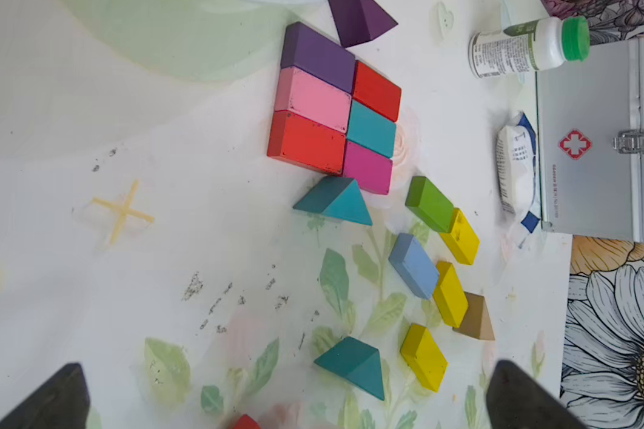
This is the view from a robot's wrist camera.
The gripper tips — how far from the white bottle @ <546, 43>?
around 43.6 cm
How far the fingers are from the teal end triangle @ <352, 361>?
around 22.6 cm
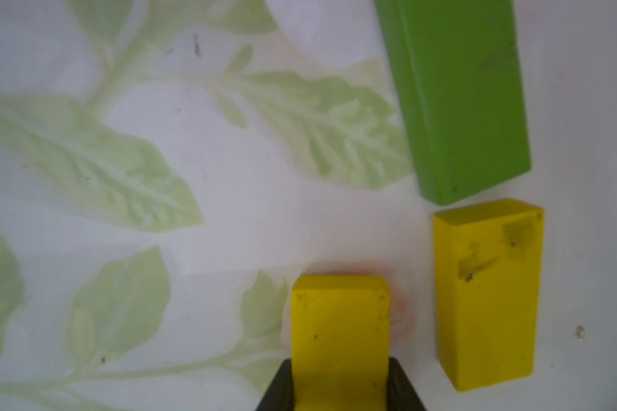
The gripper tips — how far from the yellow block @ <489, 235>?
around 6.5 cm
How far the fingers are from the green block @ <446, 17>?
around 10.5 cm
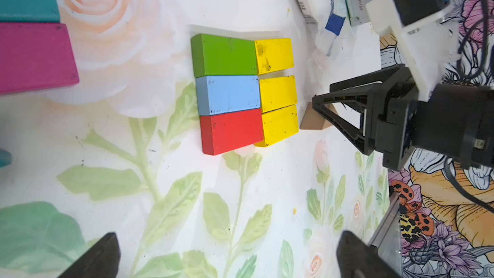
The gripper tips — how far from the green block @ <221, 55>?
around 13.4 cm
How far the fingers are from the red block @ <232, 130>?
around 10.8 cm
